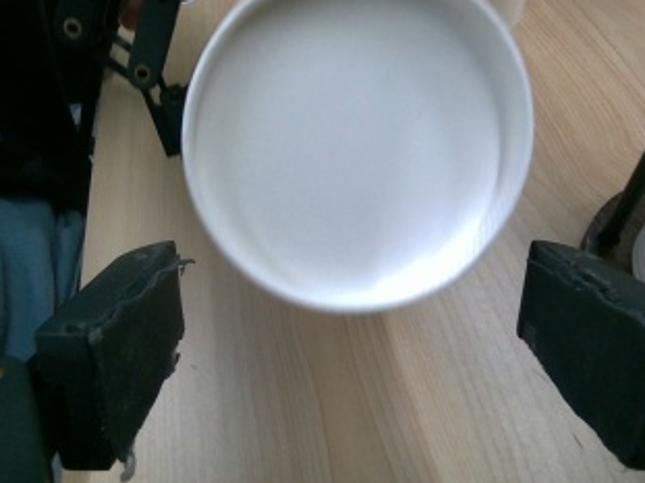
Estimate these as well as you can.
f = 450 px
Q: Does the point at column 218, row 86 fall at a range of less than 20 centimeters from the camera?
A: yes
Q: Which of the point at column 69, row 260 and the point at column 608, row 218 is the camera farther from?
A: point at column 69, row 260
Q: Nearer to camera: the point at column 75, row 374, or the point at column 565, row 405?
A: point at column 75, row 374
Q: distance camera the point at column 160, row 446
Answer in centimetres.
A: 19.1
